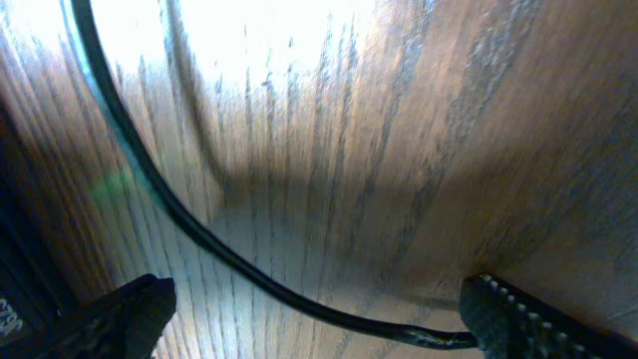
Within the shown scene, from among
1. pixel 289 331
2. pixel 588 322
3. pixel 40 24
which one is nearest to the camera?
pixel 40 24

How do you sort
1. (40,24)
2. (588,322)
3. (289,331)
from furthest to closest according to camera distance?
(289,331), (588,322), (40,24)

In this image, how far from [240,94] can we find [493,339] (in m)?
0.086

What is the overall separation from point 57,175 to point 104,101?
40mm

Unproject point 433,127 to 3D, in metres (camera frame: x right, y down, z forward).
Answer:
(0.024, -0.011, 0.071)

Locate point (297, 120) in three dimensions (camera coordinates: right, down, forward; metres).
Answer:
(-0.006, -0.014, 0.076)

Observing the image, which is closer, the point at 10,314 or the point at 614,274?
the point at 614,274

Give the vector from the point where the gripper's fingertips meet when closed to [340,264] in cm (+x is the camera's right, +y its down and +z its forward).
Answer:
(0.6, -0.7, 0.5)

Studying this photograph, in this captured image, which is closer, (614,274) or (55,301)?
(614,274)

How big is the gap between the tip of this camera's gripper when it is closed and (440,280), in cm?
3.6

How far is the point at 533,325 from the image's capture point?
0.220ft

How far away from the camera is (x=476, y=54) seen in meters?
0.061

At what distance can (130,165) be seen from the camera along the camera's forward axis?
0.093 m

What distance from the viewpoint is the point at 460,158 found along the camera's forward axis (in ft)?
0.242

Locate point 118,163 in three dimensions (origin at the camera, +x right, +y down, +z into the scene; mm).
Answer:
(-59, -5, 93)

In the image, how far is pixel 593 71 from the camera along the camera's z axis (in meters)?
0.060

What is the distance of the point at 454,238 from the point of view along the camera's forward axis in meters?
0.087

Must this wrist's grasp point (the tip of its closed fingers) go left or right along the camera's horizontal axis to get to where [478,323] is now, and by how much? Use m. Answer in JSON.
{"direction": "right", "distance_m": 0.042}

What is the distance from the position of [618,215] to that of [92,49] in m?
0.129

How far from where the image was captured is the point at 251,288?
0.380 feet

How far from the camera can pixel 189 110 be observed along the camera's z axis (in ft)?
0.260

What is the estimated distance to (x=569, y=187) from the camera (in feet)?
0.241

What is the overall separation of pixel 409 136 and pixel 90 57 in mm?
77

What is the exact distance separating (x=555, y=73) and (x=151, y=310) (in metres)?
0.103

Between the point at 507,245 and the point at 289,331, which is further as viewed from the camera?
the point at 289,331

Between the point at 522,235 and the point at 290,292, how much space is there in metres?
0.071

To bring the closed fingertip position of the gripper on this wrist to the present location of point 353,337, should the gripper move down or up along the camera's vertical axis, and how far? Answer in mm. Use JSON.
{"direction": "down", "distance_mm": 26}
